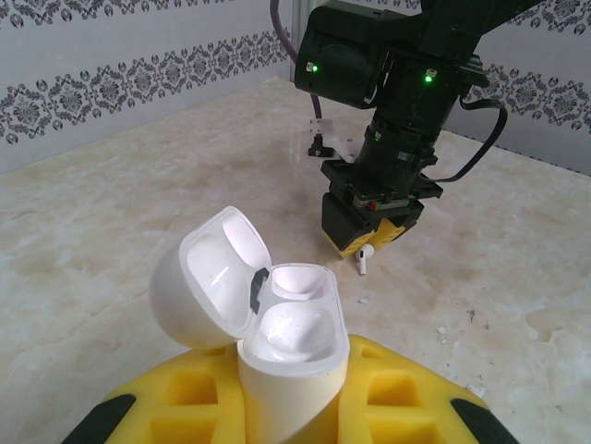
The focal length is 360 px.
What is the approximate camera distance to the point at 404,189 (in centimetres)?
31.0

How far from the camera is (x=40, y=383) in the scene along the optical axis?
273mm

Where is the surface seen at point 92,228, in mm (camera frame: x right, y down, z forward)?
(-224, 4, 412)

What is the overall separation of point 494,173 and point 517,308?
0.267 metres

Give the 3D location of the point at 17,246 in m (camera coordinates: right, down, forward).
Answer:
(-0.292, 0.023, 0.385)

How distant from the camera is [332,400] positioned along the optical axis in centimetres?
6.4

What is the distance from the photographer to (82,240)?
0.397 m

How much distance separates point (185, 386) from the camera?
7.0 centimetres

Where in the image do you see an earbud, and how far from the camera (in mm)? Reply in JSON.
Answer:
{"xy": [364, 262], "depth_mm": 374}

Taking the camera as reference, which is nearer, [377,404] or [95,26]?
[377,404]

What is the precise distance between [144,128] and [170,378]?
0.622 m

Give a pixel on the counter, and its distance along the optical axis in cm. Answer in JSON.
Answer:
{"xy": [111, 231], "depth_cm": 40.9}

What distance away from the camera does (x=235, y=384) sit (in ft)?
0.218

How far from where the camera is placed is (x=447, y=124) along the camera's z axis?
720 millimetres

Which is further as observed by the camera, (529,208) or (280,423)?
(529,208)

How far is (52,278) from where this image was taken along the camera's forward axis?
0.353 m

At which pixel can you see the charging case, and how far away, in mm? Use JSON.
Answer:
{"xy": [277, 324], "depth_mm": 75}

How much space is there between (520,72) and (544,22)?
0.074 metres

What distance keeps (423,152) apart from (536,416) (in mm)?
217

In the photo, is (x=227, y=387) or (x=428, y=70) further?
(x=428, y=70)
